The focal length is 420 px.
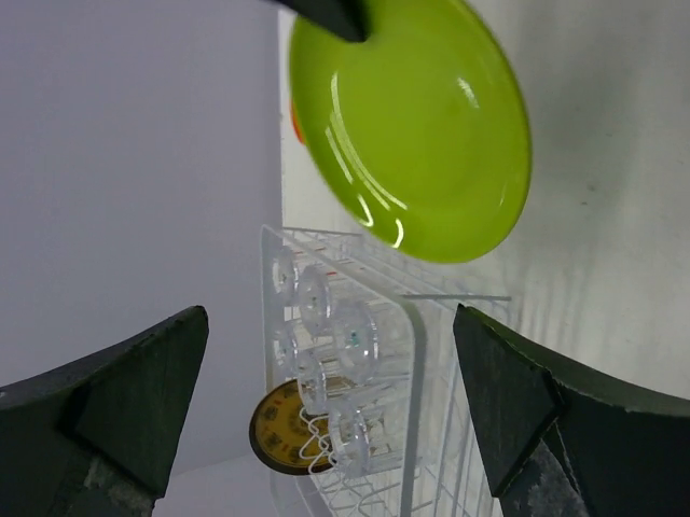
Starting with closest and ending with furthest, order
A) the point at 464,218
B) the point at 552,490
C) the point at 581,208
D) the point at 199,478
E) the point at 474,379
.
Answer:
1. the point at 552,490
2. the point at 474,379
3. the point at 464,218
4. the point at 581,208
5. the point at 199,478

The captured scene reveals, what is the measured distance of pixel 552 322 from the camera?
293mm

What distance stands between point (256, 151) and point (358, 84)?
562mm

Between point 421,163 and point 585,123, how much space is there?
114 millimetres

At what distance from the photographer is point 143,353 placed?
0.329 ft

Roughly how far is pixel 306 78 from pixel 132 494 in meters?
0.220

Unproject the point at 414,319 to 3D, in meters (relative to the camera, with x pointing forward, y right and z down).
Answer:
(0.245, 0.036, 0.033)

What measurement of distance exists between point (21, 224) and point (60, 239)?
0.053m

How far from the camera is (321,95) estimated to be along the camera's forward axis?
249mm

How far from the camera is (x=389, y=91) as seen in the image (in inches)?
8.70

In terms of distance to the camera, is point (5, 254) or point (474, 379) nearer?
point (474, 379)

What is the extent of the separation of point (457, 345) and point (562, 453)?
67 millimetres

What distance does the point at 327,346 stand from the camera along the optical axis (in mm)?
399

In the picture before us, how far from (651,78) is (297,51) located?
19.2 cm

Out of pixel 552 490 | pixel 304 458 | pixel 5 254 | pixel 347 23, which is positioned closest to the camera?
pixel 552 490

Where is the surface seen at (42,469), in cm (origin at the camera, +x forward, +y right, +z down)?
(6.8, -5.1, 3.4)

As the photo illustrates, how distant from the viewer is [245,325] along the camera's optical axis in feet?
2.735

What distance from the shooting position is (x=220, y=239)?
0.765 m

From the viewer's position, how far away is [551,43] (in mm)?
272

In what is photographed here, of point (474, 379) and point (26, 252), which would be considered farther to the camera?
point (26, 252)

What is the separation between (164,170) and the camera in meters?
0.690

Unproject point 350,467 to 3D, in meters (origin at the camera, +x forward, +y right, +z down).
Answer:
(0.341, -0.001, 0.168)

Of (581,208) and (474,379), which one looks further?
(581,208)
